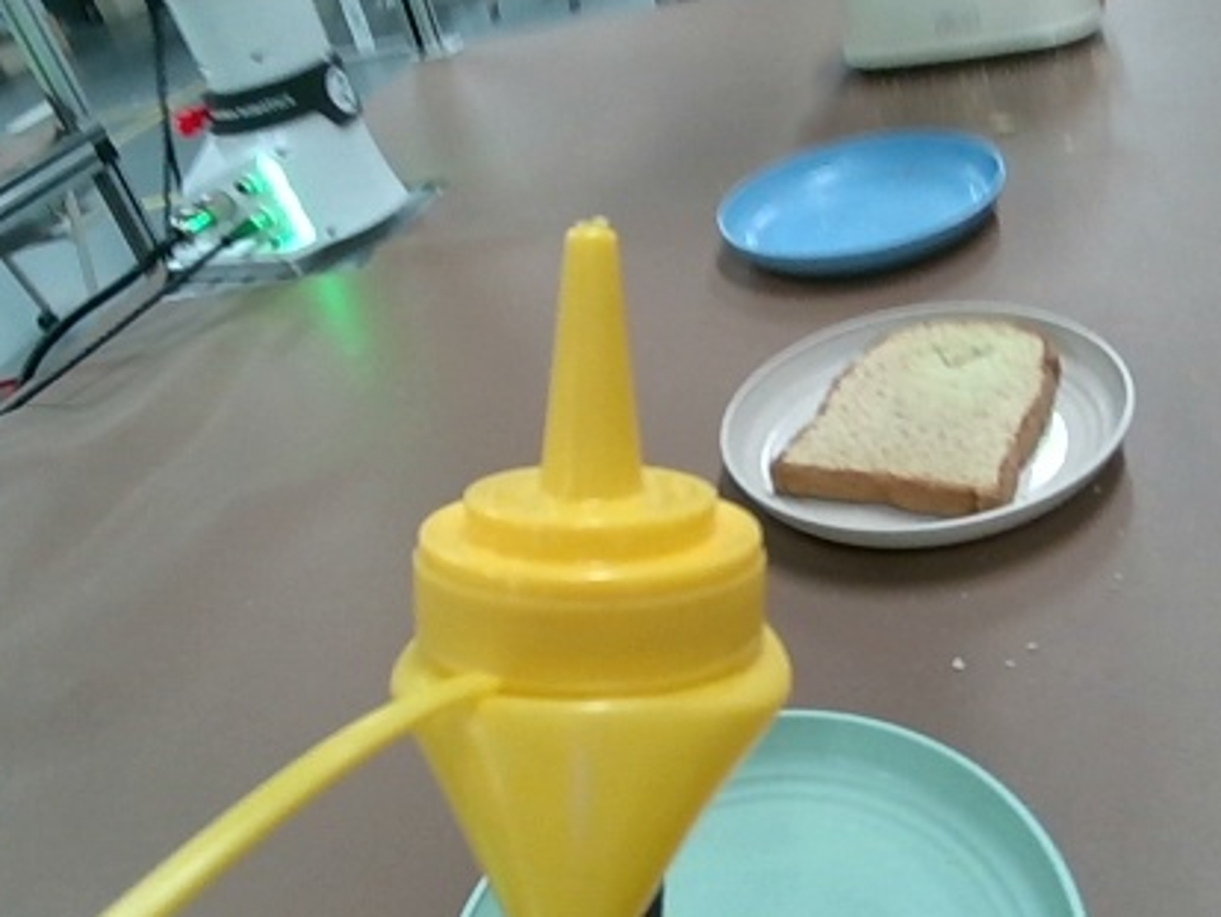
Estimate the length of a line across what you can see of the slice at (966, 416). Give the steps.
True size ~ 11.1 cm
Edge pixels: (825, 397), (1044, 428)
Apparent size = sqrt((1044 - 825)**2 + (428 - 397)**2) = 221 px
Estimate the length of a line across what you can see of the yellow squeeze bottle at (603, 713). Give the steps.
True size ~ 3.7 cm
Edge pixels: (431, 765), (787, 658)
Apparent size = sqrt((787 - 431)**2 + (765 - 658)**2) = 372 px
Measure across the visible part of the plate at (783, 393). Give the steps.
True size ~ 19.6 cm
Edge pixels: (722, 455), (1134, 396)
Apparent size = sqrt((1134 - 722)**2 + (455 - 396)**2) = 416 px
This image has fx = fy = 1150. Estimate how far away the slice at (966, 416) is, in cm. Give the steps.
Distance from the camera = focal length * true size / apparent size = 1150 * 11.1 / 221 = 57.8 cm
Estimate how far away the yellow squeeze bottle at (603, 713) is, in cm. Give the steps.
Distance from the camera = focal length * true size / apparent size = 1150 * 3.7 / 372 = 11.4 cm
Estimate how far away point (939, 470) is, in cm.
52.0
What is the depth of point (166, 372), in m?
0.877
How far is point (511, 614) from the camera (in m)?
0.105
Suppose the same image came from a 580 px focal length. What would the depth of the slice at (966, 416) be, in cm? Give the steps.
Distance from the camera = focal length * true size / apparent size = 580 * 11.1 / 221 = 29.1 cm
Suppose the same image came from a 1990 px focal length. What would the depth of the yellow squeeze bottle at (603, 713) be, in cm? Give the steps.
Distance from the camera = focal length * true size / apparent size = 1990 * 3.7 / 372 = 19.8 cm
